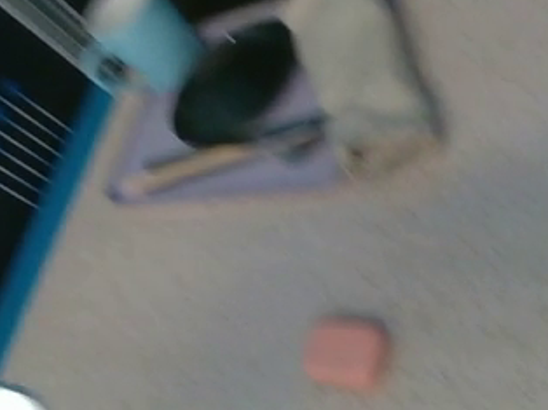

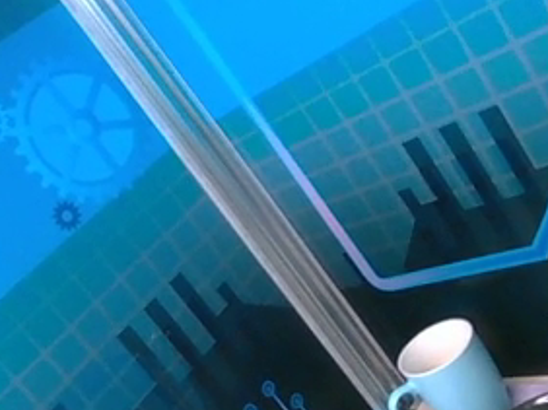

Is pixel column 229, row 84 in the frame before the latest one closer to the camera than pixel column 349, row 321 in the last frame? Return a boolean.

true

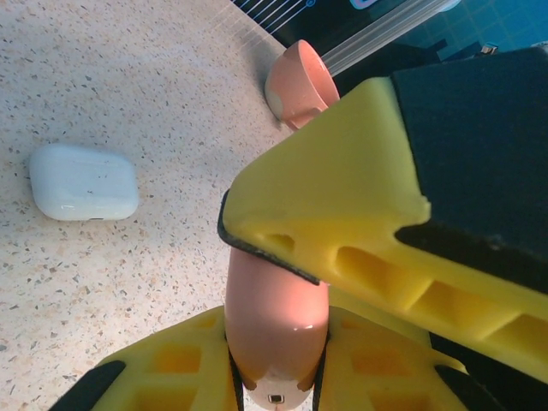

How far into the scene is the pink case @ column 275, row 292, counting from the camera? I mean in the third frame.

around 6.1 cm

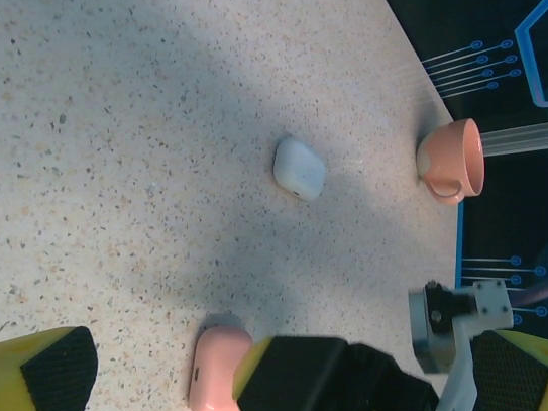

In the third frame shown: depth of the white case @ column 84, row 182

around 18.5 cm

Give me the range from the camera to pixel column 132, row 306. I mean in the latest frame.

around 23.3 cm

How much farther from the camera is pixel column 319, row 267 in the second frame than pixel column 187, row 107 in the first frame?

20.6 cm

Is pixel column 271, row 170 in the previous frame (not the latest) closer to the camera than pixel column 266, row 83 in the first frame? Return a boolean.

true

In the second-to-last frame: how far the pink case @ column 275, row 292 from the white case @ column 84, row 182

around 16.7 cm

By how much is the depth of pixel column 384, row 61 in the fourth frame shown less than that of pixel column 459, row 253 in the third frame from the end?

22.8 cm

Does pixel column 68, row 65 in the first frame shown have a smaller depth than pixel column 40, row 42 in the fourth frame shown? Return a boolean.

false

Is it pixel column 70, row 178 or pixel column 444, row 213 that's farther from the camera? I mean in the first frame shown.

pixel column 70, row 178

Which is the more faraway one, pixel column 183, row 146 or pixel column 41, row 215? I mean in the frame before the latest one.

pixel column 183, row 146

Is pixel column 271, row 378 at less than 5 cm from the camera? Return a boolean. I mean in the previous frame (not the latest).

false

